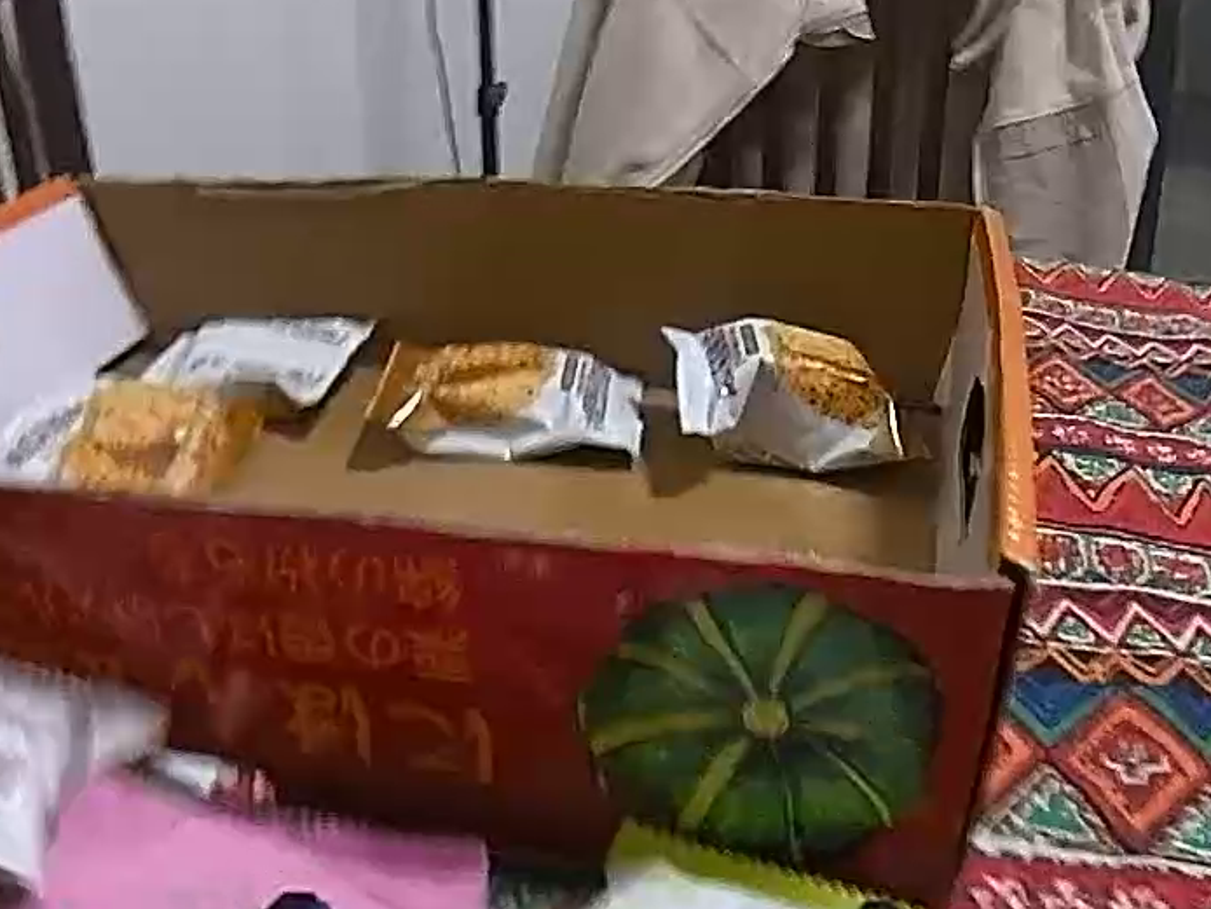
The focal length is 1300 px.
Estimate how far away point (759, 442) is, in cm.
36.2
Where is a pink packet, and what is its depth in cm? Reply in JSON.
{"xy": [157, 878], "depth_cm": 18.0}
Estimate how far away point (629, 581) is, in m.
0.199
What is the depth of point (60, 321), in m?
0.420
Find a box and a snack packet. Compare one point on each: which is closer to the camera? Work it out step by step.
Box: pixel (555, 651), depth ≈ 21.0 cm
Snack packet: pixel (768, 391), depth ≈ 35.4 cm
Depths: 21.0 < 35.4
Answer: box
